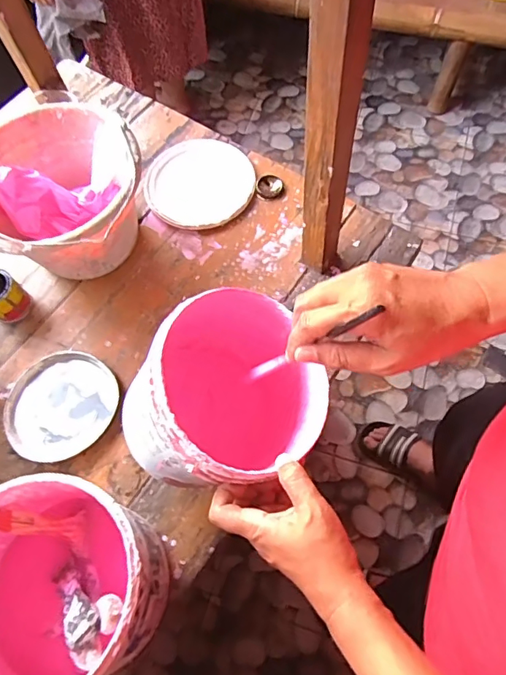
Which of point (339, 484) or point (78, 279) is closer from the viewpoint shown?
point (78, 279)

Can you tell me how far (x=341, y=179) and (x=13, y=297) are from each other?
492mm

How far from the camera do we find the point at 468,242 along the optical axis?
155.5cm

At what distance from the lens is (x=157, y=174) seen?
2.714 ft

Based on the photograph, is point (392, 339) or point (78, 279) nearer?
point (392, 339)

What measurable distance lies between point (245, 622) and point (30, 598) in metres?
0.866

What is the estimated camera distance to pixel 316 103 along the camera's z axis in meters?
0.456

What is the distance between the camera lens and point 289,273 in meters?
0.738

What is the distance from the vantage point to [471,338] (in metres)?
0.340

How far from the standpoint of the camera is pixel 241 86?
1984mm

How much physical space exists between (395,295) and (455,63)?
169.2 centimetres

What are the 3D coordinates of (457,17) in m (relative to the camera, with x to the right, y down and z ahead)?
(0.668, -1.048, 1.522)

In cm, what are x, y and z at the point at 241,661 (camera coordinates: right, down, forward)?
(-2.5, 76.7, 121.4)

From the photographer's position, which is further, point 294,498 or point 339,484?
point 339,484

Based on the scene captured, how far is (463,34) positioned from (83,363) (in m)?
1.615

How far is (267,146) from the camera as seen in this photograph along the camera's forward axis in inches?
71.06

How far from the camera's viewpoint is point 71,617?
448 millimetres

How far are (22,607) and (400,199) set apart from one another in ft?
5.105

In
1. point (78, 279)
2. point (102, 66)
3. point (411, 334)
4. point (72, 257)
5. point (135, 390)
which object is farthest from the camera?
point (102, 66)

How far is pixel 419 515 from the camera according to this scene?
4.192ft

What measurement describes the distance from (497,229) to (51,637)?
63.38 inches

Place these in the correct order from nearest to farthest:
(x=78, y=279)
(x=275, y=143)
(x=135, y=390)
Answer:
1. (x=135, y=390)
2. (x=78, y=279)
3. (x=275, y=143)

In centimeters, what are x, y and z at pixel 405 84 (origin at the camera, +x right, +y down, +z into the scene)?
(61.4, -101.9, 189.1)
